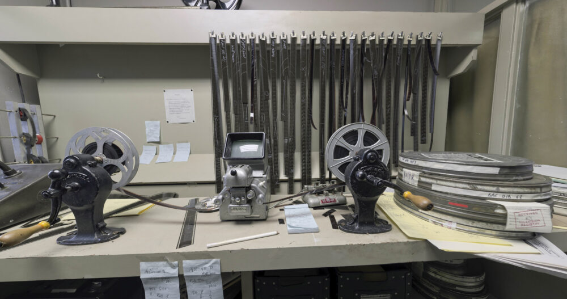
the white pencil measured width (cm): 0.8
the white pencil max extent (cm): 16.4
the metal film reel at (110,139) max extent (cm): 18.4
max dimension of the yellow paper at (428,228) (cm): 32.7
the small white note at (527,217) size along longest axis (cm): 13.8
